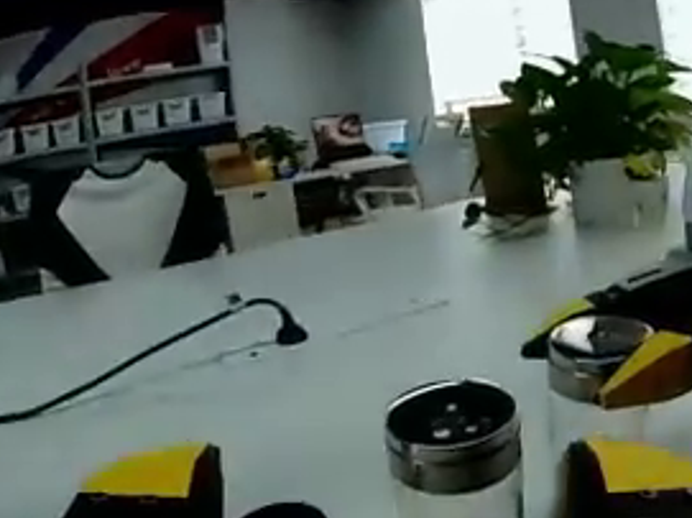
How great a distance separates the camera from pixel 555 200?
1.183 m

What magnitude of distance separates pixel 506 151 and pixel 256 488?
2.706 feet

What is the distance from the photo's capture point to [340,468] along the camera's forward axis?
0.375 metres

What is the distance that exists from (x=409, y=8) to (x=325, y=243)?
153.56 inches

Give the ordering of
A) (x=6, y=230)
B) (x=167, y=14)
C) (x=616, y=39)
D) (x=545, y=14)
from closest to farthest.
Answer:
(x=616, y=39)
(x=545, y=14)
(x=6, y=230)
(x=167, y=14)

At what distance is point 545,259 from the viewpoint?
31.65 inches

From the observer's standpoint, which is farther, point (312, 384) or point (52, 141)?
point (52, 141)

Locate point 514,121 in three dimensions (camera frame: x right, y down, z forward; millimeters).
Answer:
(338, -276, 1019)

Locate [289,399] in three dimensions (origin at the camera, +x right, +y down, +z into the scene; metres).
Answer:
(-0.054, 0.132, 0.491)

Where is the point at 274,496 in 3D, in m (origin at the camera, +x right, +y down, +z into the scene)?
(-0.053, 0.167, 0.350)

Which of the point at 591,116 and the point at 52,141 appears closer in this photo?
the point at 591,116

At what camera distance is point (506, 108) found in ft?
3.576

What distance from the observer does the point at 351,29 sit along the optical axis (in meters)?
5.466

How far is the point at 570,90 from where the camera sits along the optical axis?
2.921 ft

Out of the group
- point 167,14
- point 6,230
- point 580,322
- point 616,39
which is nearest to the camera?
point 580,322

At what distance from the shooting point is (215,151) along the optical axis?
3175 mm

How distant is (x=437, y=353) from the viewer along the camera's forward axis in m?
0.545

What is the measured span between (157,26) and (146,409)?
529.6 centimetres

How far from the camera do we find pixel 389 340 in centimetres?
59.8

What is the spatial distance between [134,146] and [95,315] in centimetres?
433.4

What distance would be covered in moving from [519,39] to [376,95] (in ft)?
7.290

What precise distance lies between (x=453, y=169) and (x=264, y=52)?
12.928 ft

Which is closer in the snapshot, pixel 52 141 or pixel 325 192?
pixel 325 192
